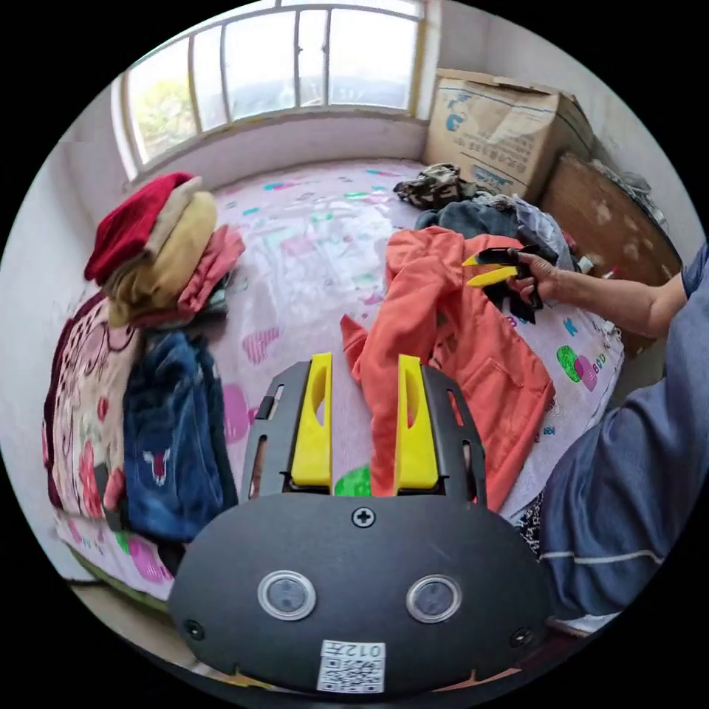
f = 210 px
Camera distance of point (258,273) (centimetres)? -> ~58.9 centimetres
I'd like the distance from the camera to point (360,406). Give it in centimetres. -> ~41.2 centimetres
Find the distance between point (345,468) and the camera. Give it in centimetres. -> ~36.0 centimetres
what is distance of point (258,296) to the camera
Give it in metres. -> ~0.544 metres
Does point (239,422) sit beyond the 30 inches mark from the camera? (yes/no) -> No
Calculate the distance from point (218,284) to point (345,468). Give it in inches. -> ~22.1 inches
